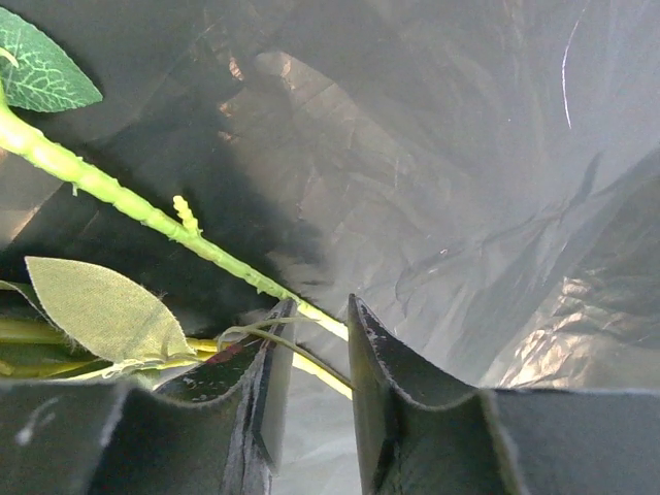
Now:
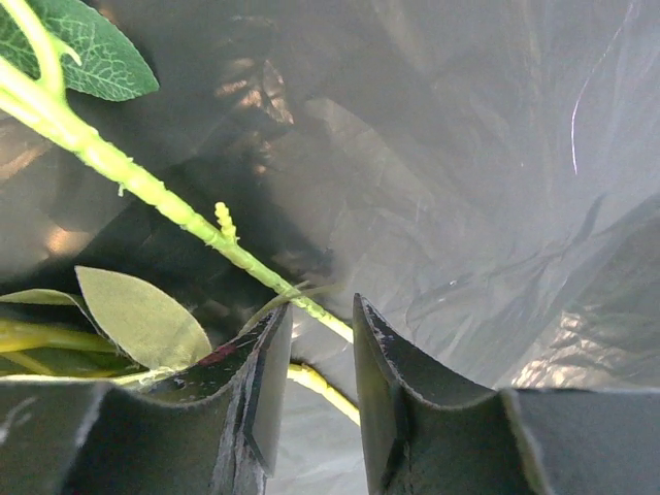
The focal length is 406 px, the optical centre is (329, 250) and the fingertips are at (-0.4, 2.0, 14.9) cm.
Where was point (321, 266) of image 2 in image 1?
[293, 238]
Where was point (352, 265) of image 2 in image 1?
[328, 236]
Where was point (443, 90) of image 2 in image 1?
[414, 37]
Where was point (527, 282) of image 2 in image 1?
[524, 247]
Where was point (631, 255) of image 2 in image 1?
[635, 214]
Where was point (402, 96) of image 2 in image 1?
[367, 46]
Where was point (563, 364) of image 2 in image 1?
[568, 332]
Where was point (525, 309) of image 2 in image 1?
[523, 277]
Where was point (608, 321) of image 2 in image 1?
[614, 285]
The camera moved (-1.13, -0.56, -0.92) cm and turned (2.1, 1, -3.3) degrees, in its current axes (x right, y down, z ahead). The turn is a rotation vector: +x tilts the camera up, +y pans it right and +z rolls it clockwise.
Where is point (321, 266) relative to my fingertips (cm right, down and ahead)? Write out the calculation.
In image 1: (293, 238)
Lens distortion: small
Corrected for the turn = (293, 238) rotated by (-2.1, -1, 3.3) degrees = (286, 251)
Shift in x = 286 − 321 = -35 px
Pixels from centre = 286 − 329 = -43 px
Depth = (focal length × move right − pixels from centre × move ahead) / shift = (406 × (-1.13) − (-43) × (-0.92)) / (-35) = (-458.78 − 39.56) / (-35) = -498.34 / (-35) = 14.2 cm
Right of the camera = (x − centre x) × depth / focal length = (321 − 329) × 14.2 / 406 = -0.3 cm
Down from the camera = (y − centre y) × depth / focal length = (266 − 250) × 14.2 / 406 = 0.6 cm
From the fingertips = (right, down, depth) − fingertips = (-0.3, 0.6, 14.2) − (-0.4, 2.0, 14.9) = (0.1, -1.4, -0.7) cm
Would the fingertips close on that exact spot? maybe
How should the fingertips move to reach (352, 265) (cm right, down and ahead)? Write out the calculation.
In image 1: (328, 236)
Lens distortion: small
Corrected for the turn = (328, 236) rotated by (-2.1, -1, 3.3) degrees = (321, 251)
Shift in x = 321 − 352 = -31 px
Pixels from centre = 321 − 329 = -8 px
Depth = (focal length × move right − pixels from centre × move ahead) / shift = (406 × (-1.13) − (-8) × (-0.92)) / (-31) = (-458.78 − 7.36) / (-31) = -466.14 / (-31) = 15.0 cm
Right of the camera = (x − centre x) × depth / focal length = (352 − 329) × 15.0 / 406 = 0.8 cm
Down from the camera = (y − centre y) × depth / focal length = (265 − 250) × 15.0 / 406 = 0.6 cm
From the fingertips = (right, down, depth) − fingertips = (0.8, 0.6, 15.0) − (-0.4, 2.0, 14.9) = (1.2, -1.4, 0.1) cm
Would the fingertips close on that exact spot? maybe
